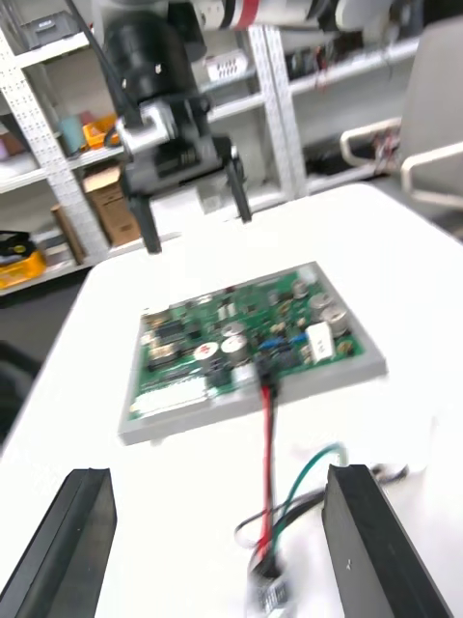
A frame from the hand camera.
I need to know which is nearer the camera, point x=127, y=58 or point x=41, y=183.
Point x=127, y=58.
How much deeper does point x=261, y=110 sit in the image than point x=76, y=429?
197.7 centimeters.
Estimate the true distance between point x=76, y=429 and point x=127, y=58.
44.2 centimeters.
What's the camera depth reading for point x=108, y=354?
63.4 centimeters.
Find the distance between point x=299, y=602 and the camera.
28.1 centimeters.
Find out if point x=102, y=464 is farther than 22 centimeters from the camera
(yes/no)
Yes.
